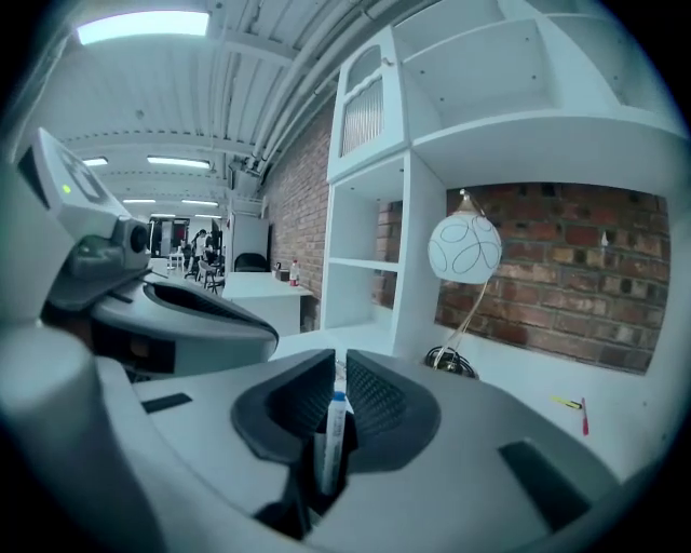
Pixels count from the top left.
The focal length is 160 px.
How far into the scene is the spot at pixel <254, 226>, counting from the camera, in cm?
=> 214.6 cm.
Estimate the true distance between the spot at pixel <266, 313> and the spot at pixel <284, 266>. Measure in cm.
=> 91.0 cm.
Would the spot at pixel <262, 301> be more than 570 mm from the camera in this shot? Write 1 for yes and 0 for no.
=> 1
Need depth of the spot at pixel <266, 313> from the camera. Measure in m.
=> 1.005 m.
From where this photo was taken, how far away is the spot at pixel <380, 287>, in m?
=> 0.728 m.
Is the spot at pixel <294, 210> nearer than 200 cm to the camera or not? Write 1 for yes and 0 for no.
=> 1
